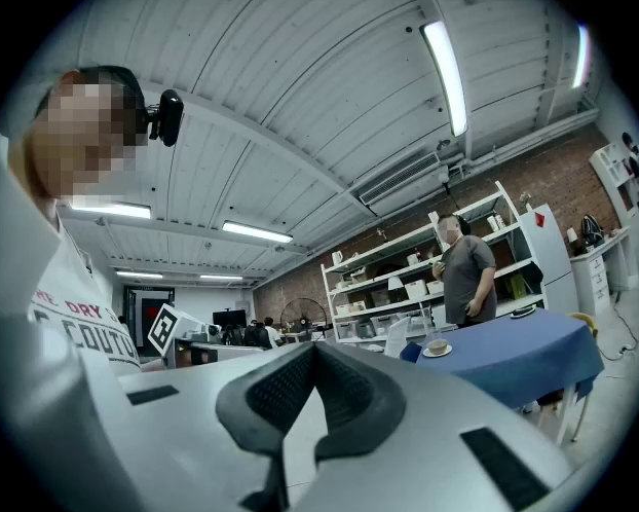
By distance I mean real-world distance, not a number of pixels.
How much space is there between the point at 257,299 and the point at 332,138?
18.259ft

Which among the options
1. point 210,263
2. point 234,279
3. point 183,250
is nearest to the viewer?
point 183,250

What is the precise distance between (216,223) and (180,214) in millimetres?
597

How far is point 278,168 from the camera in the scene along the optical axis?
170.5 centimetres

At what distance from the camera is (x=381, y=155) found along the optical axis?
1.778 metres

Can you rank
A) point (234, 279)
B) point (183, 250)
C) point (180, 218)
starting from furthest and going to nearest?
point (234, 279)
point (183, 250)
point (180, 218)

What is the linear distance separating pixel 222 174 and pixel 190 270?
10.157 feet

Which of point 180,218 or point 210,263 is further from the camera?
point 210,263

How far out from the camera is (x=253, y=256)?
12.532ft

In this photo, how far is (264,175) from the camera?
68.75 inches

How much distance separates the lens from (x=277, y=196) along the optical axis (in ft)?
7.057

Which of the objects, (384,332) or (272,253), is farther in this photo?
(272,253)

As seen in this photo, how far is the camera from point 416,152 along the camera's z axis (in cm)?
174.1

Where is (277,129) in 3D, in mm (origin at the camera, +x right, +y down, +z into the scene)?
(-404, -1253, 1262)

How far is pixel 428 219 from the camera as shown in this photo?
221.3 centimetres

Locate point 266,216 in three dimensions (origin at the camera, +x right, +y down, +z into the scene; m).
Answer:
(-0.892, -0.673, 2.507)

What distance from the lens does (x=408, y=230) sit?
243.1 centimetres

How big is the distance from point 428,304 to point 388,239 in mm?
1296

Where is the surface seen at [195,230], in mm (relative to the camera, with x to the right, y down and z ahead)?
(-2043, -434, 2149)

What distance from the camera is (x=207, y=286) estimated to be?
14.095 ft

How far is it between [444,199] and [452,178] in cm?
38.8

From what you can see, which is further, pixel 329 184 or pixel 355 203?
pixel 355 203

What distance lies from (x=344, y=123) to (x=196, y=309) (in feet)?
18.937
